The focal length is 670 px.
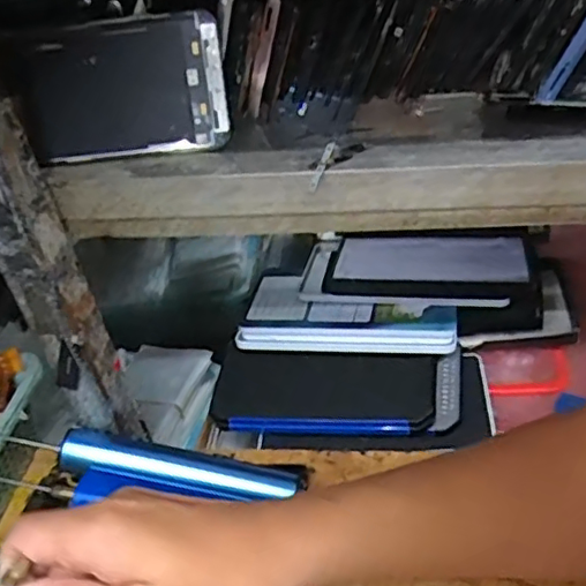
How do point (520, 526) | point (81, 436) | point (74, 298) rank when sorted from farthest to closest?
point (81, 436) → point (74, 298) → point (520, 526)

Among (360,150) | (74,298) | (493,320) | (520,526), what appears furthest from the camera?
(493,320)

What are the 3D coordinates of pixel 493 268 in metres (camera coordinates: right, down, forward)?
(0.168, -0.021, 0.555)

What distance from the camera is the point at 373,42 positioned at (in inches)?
13.82

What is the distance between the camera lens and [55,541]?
29.6 cm

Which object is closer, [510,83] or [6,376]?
[510,83]

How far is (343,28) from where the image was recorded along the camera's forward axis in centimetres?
36.1

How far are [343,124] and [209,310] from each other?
0.46 m

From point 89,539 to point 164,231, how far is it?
16.4cm

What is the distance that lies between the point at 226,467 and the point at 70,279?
15.4 cm

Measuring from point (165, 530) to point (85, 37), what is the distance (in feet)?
0.81

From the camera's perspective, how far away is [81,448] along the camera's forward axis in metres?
0.43

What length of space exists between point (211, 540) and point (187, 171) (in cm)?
18.3

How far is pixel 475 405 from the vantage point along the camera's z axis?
0.50 metres

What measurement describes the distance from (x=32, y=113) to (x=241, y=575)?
0.26 metres

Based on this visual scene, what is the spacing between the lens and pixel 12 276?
0.37m

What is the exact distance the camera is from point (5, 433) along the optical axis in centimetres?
44.5

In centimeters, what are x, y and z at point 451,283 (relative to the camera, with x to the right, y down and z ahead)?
(13.2, -0.8, 54.9)

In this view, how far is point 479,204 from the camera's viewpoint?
34.0 centimetres

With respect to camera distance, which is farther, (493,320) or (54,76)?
(493,320)

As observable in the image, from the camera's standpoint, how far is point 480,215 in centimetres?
34.4

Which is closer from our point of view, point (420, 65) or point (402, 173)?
point (402, 173)

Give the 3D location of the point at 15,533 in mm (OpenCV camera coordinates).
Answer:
(-122, 106, 306)
